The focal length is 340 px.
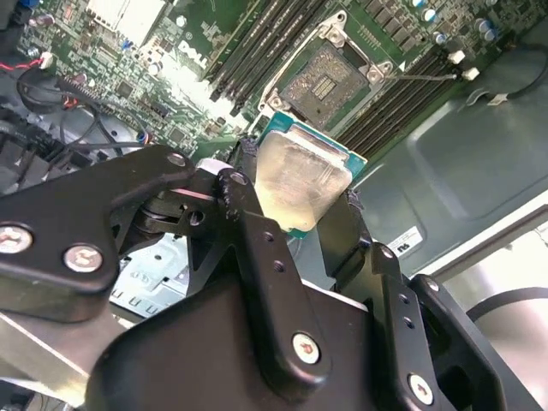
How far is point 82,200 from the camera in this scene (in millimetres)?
72

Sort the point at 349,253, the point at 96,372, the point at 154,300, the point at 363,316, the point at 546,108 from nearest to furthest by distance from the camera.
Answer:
the point at 96,372 → the point at 363,316 → the point at 349,253 → the point at 546,108 → the point at 154,300

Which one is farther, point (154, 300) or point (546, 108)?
point (154, 300)

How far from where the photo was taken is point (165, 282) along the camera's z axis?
12.62 inches

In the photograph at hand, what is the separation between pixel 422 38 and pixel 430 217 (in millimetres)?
143

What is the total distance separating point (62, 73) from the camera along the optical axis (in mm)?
288

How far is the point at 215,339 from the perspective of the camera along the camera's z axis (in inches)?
2.48

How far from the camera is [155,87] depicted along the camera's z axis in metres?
0.294

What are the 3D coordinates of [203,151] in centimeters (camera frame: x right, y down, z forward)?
(-6.7, -5.1, 32.9)

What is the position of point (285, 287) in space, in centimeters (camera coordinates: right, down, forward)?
(0.3, 1.8, 7.3)

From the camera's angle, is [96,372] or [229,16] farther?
[229,16]

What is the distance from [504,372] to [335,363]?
5.0 centimetres

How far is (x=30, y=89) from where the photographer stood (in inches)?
11.29

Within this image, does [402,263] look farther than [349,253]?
Yes

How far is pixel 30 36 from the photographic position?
0.891 ft

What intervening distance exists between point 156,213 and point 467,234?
0.613 ft

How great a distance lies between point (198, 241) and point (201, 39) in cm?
21.9

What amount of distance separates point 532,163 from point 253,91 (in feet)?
0.684

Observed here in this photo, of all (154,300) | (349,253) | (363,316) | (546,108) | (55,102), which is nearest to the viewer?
(363,316)

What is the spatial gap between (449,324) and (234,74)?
248 millimetres

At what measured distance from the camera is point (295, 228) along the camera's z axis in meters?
0.161

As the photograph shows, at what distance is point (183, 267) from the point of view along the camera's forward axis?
1.004 feet

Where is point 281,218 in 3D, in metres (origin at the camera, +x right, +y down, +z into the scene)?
(0.004, 0.007, 0.157)
